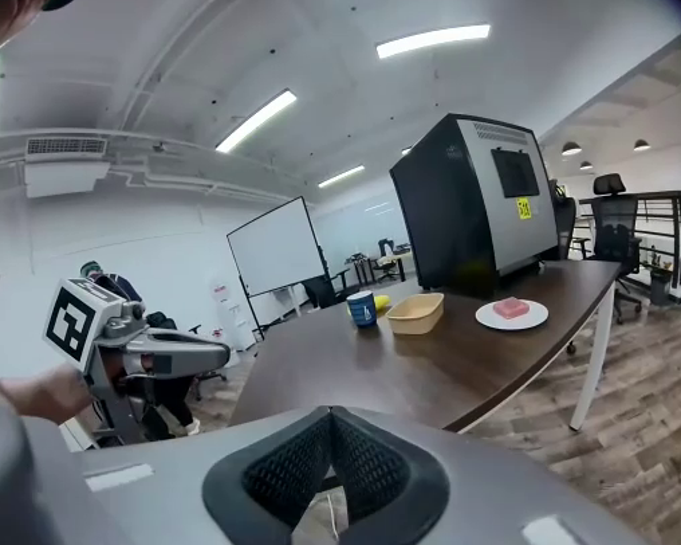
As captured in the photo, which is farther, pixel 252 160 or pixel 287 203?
pixel 252 160

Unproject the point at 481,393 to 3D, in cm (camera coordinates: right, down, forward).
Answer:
(19.3, 15.6, 21.2)

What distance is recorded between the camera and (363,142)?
4.727m

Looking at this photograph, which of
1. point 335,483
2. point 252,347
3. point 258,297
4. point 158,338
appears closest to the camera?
point 335,483

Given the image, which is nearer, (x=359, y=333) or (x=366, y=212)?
(x=359, y=333)

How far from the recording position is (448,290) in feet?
2.266

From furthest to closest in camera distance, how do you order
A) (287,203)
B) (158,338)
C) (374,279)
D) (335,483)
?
(374,279), (287,203), (158,338), (335,483)

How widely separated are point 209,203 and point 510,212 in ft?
14.061

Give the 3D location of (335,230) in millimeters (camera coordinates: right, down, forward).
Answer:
(-126, -1172, 5614)

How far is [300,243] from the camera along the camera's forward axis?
2.312m

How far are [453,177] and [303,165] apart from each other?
17.439 feet

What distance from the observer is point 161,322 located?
1953 millimetres

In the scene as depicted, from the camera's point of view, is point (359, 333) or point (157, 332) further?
point (359, 333)

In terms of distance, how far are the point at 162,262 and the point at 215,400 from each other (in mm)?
2098

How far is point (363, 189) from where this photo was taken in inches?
212.82

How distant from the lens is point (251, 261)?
251.7 cm

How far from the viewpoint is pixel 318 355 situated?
0.486m

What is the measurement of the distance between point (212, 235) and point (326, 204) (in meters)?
3.298

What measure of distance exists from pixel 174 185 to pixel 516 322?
385.5cm

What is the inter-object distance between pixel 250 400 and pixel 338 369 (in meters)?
0.198

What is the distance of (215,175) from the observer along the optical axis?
328.9cm

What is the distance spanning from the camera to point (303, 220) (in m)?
2.255

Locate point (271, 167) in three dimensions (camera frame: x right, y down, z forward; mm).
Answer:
(-1464, -2313, 4102)
